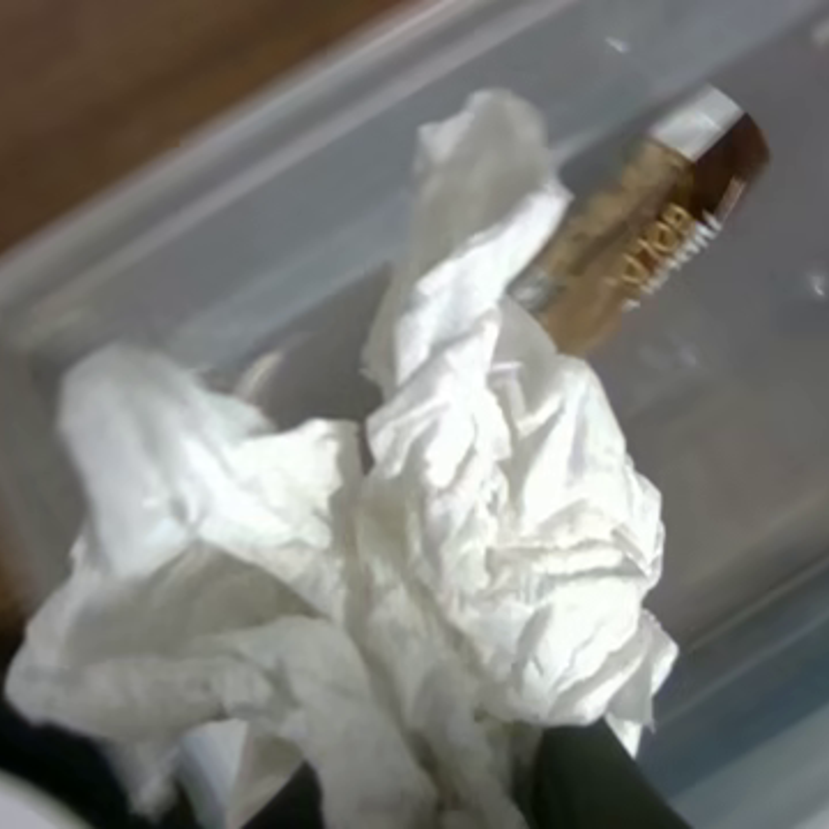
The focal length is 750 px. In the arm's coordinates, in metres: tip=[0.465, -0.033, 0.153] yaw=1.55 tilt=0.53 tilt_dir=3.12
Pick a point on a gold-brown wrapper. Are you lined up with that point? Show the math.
Gold-brown wrapper: at (645, 208)
Spot straight below the gripper: (465, 686)
Error right in the picture ≈ 0.058 m
Error up in the picture ≈ 0.117 m
Picture right, in the arm's axes = (cos(yaw), sin(yaw)) = (cos(1.55), sin(1.55)) = (0.021, 1.000)
Picture up, in the arm's axes = (-sin(yaw), cos(yaw)) = (-1.000, 0.021)
Move = error right × picture right + error up × picture up = 0.058 × (0.021, 1.000) + 0.117 × (-1.000, 0.021) = (-0.116, 0.060) m
Goal = tip + move = (0.465, -0.033) + (-0.116, 0.060) = (0.349, 0.027) m
Length of the move = √((-0.116)² + 0.060²) = 0.131 m
Lined up (within 0.02 m)? 0.131 ≥ 0.02, so no
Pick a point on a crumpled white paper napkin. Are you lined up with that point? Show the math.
Crumpled white paper napkin: at (406, 553)
Spot straight below the gripper: (465, 686)
Error right in the picture ≈ -0.007 m
Error up in the picture ≈ 0.017 m
Picture right, in the arm's axes = (cos(yaw), sin(yaw)) = (cos(1.55), sin(1.55)) = (0.021, 1.000)
Picture up, in the arm's axes = (-sin(yaw), cos(yaw)) = (-1.000, 0.021)
Move = error right × picture right + error up × picture up = -0.007 × (0.021, 1.000) + 0.017 × (-1.000, 0.021) = (-0.017, -0.007) m
Goal = tip + move = (0.465, -0.033) + (-0.017, -0.007) = (0.448, -0.040) m
Length of the move = √((-0.017)² + (-0.007)²) = 0.018 m
Lined up (within 0.02 m)? 0.018 < 0.02, so yes
